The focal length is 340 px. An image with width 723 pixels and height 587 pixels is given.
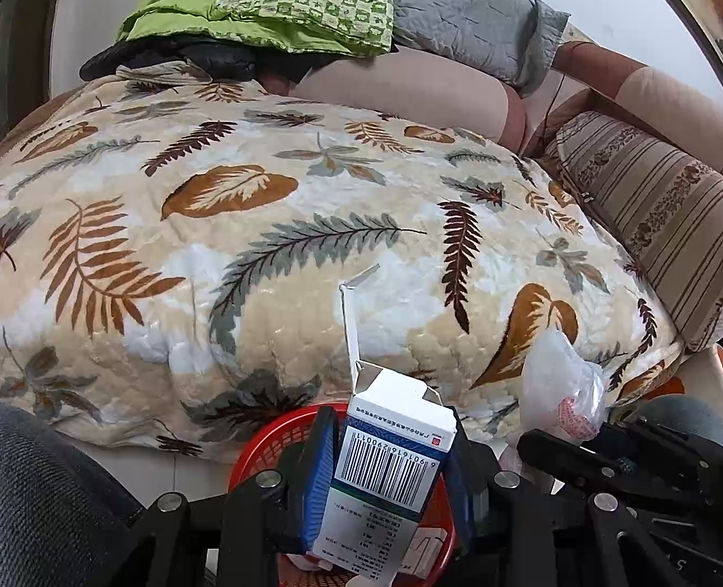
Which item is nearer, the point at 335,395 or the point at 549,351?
the point at 549,351

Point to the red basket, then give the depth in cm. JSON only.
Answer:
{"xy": [261, 443], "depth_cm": 27.1}

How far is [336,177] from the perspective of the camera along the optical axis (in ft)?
1.356

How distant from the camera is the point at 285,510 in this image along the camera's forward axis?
6.8 centimetres

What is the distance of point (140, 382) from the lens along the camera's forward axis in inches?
9.65

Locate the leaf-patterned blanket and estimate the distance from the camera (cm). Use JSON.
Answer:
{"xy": [261, 235], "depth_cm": 28.8}

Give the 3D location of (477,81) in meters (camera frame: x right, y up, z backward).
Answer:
(0.330, 0.649, -0.823)

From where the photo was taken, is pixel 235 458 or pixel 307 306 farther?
pixel 235 458

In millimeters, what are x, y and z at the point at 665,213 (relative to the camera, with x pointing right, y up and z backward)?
(646, 199, -488)

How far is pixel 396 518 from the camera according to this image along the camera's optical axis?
0.306 feet

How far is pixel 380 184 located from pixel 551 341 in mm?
340

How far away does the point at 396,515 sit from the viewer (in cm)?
9.3

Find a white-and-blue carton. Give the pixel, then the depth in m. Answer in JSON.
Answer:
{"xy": [386, 470], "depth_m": 0.095}

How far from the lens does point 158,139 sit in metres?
0.386

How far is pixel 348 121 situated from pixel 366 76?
9.53 inches

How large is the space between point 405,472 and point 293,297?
0.194m

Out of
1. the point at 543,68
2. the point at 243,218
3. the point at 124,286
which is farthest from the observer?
the point at 543,68

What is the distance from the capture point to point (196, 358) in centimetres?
24.0

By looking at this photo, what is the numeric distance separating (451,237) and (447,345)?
0.139 m

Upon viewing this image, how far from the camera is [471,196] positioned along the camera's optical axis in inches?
20.19
